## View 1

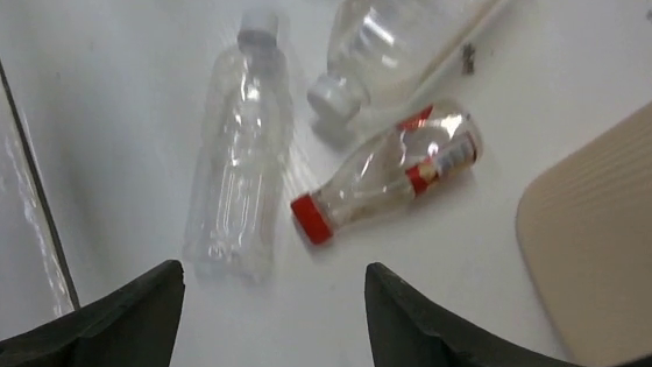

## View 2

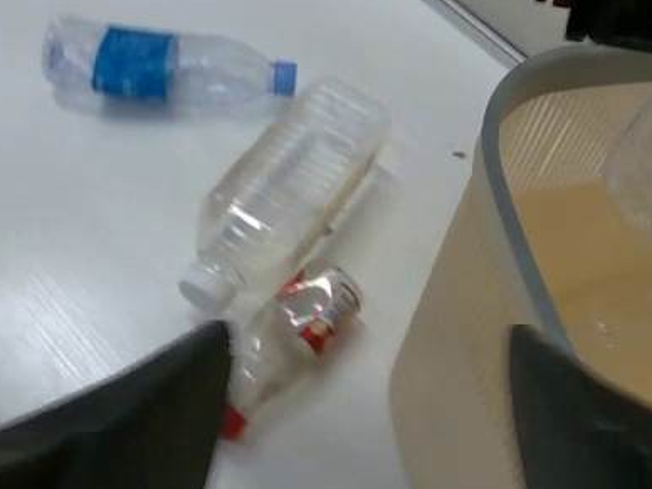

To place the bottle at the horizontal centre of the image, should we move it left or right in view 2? Right.
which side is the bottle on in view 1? Right.
